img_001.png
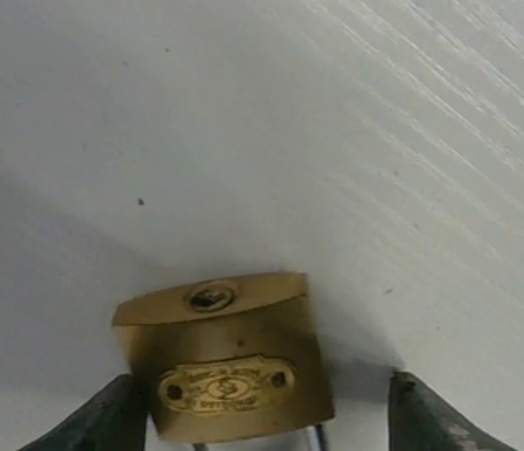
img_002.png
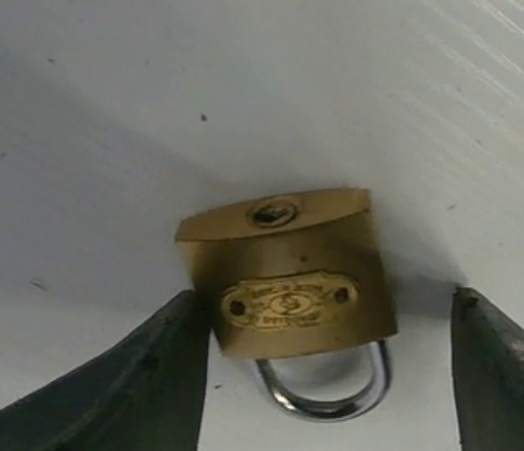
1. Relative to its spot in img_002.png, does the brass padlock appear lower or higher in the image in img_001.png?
Lower.
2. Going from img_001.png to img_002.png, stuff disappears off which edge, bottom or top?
Top.
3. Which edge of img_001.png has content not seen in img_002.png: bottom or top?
Top.
